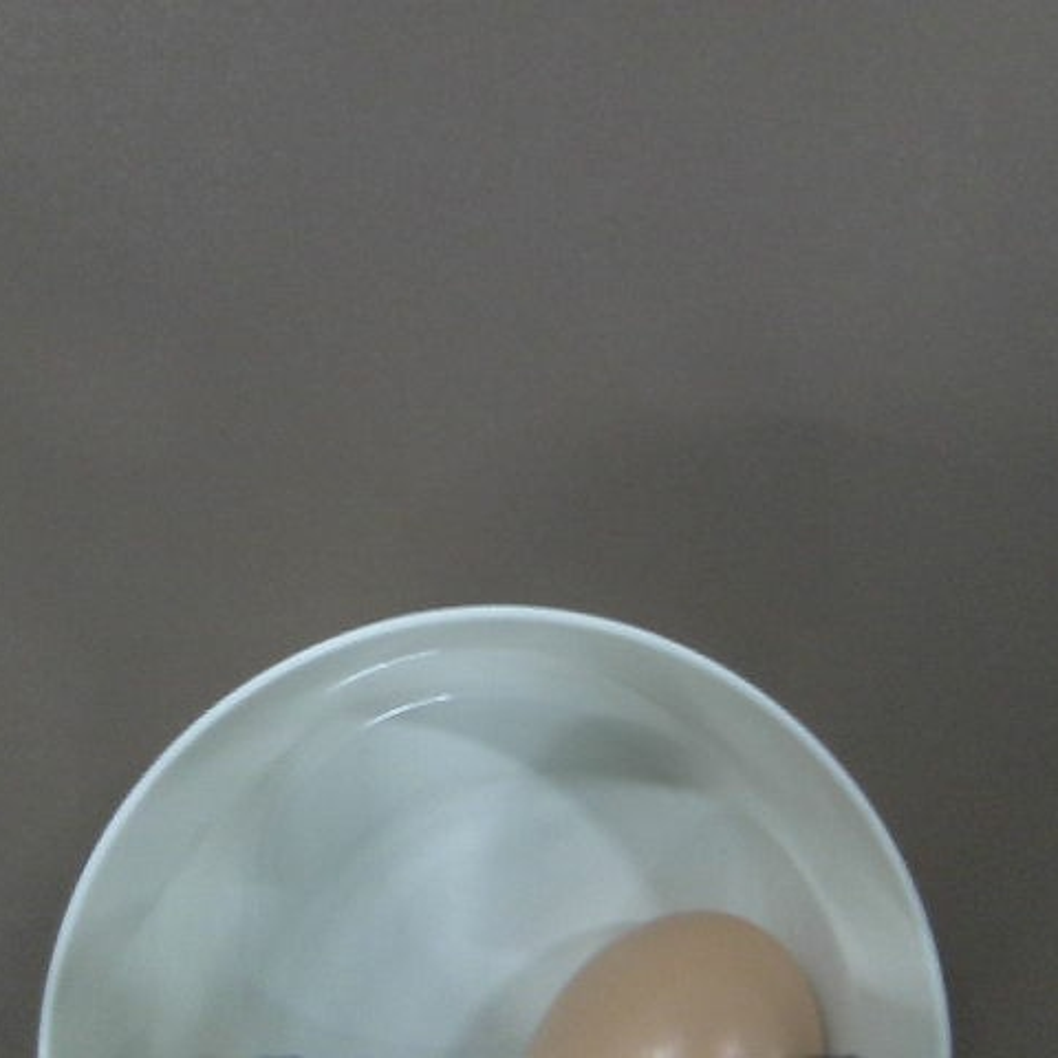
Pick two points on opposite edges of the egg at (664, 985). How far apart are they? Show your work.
Actual span ≈ 3.4 cm
Opposite edges: (569, 985), (810, 985)
Span in the image = 810 - 569 = 241 px
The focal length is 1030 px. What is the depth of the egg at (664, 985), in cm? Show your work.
Distance from the camera = focal length × actual span / span in the image = 1030 × 3.4 / 241 = 14.5 cm
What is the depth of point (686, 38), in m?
0.18
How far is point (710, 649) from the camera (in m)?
0.18
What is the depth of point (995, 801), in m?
0.18
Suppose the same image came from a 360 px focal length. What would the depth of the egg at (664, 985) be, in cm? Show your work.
Distance from the camera = focal length × actual span / span in the image = 360 × 3.4 / 241 = 5.1 cm
